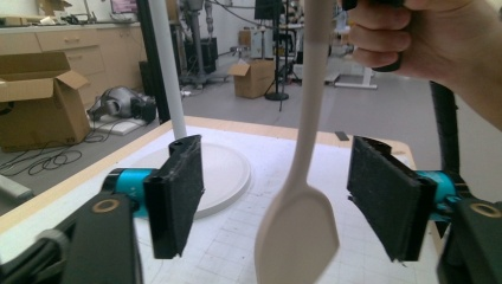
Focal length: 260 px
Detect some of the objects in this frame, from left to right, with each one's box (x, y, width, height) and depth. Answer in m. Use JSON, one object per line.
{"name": "cardboard box", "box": [0, 52, 90, 99], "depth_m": 1.853}
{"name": "wooden cabinet", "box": [0, 33, 41, 21], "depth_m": 2.096}
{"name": "wooden cabinet", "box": [37, 28, 72, 80], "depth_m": 2.540}
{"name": "wooden cabinet", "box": [98, 27, 48, 62], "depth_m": 3.001}
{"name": "white paper towel holder", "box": [149, 0, 102, 218], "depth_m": 0.420}
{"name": "cardboard box", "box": [229, 60, 46, 38], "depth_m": 2.952}
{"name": "cardboard box", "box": [238, 30, 13, 16], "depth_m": 4.104}
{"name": "black stand", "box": [264, 2, 25, 100], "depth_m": 3.008}

